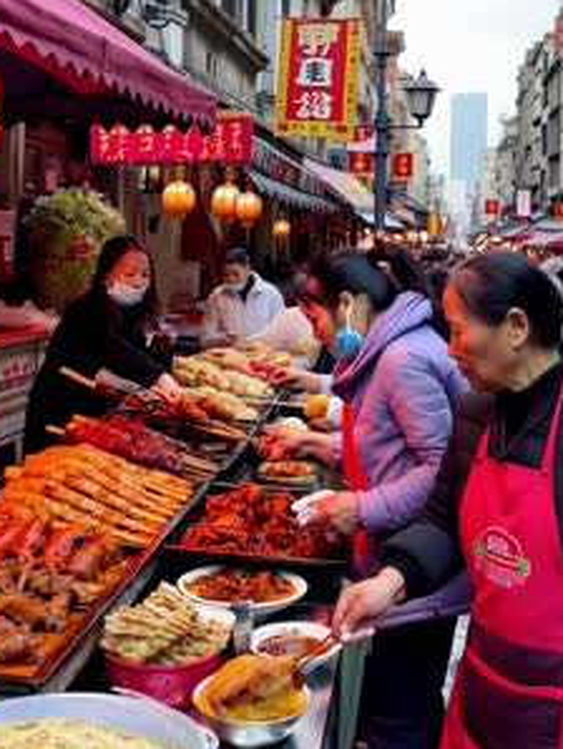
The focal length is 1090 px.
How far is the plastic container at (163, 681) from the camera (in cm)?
322.7
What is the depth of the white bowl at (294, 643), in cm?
375.8
